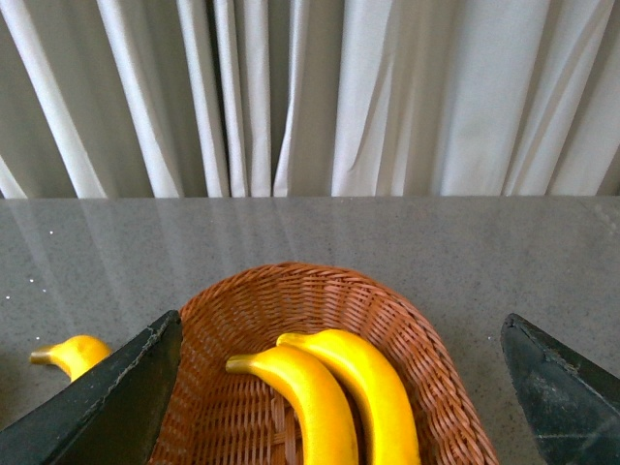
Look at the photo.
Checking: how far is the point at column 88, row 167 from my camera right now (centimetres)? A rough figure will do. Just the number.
64

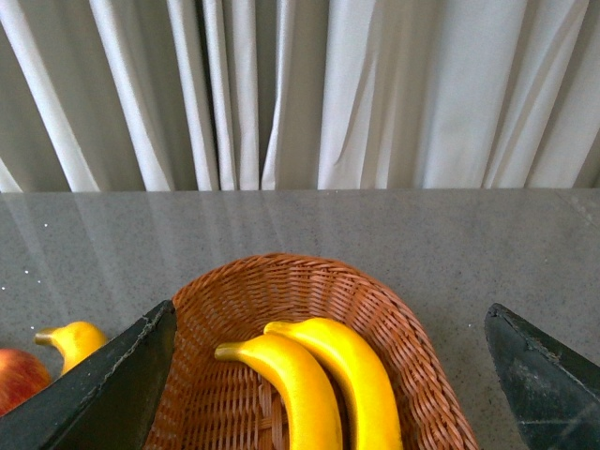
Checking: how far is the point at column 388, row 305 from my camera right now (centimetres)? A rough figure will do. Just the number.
34

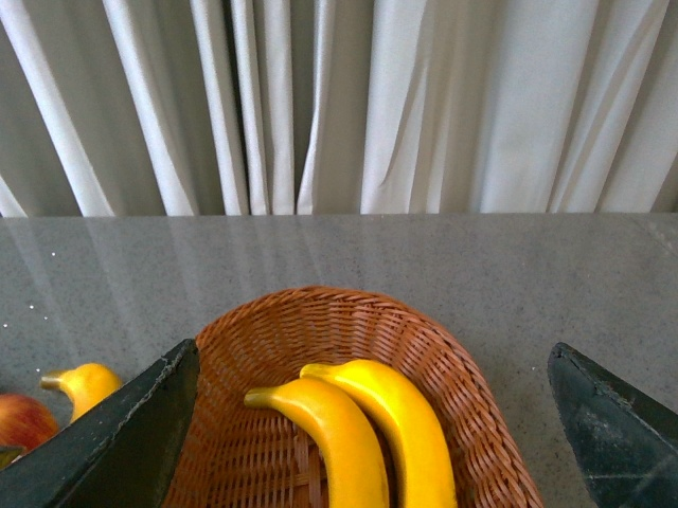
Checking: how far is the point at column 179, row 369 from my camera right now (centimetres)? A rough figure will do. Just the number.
9

